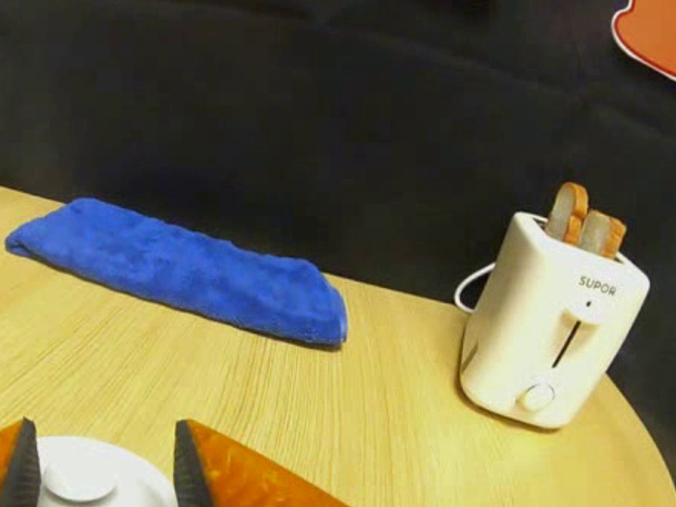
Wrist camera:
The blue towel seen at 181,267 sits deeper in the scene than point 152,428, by 20 cm.
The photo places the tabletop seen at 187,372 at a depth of 35 cm.
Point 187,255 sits 50 cm from the camera.
